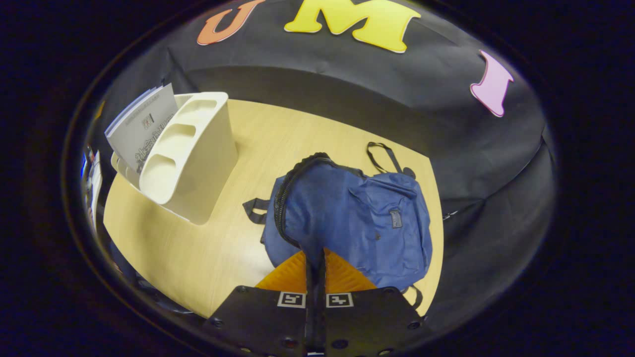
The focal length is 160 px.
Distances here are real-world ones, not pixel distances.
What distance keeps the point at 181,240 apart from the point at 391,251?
0.466 meters

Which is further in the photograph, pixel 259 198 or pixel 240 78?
pixel 240 78

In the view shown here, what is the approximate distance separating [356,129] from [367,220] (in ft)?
1.371

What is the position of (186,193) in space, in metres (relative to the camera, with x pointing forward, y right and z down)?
(0.195, -0.198, -0.001)

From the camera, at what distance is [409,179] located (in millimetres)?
400

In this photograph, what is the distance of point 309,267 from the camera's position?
0.362 feet

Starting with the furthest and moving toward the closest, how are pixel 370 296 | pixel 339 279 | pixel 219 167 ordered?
pixel 219 167 > pixel 339 279 > pixel 370 296

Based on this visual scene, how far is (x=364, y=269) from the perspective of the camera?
26.9 cm

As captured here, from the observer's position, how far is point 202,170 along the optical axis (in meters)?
0.228

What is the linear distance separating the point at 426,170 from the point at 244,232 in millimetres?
659

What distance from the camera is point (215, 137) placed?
0.235 m

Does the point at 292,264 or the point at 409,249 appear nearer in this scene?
the point at 292,264

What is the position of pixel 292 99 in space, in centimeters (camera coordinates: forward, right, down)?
(51.2, -8.2, -39.7)

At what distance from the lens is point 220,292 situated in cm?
22.9

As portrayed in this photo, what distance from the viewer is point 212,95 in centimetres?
22.2

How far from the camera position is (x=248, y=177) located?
0.372 metres

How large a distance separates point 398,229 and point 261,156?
0.399m
